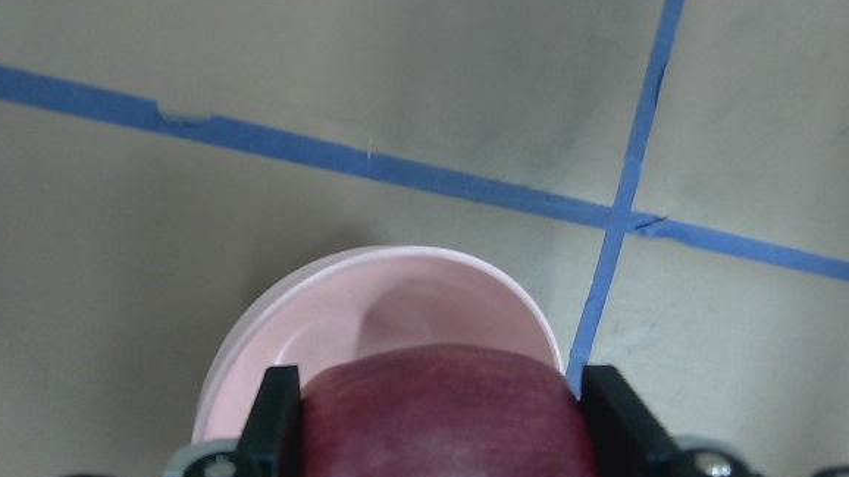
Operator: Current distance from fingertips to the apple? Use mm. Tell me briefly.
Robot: Distance from the claw tips to the apple is estimated at 30 mm.
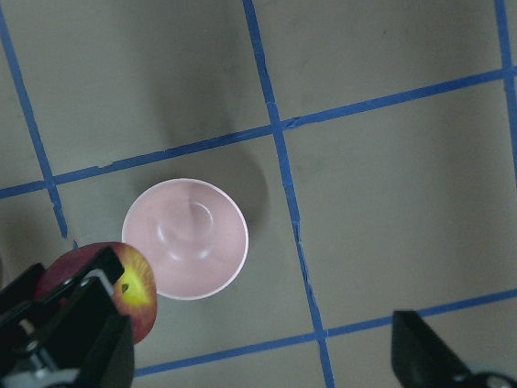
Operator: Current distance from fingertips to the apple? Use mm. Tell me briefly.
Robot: Distance from the claw tips to the apple is estimated at 149 mm.
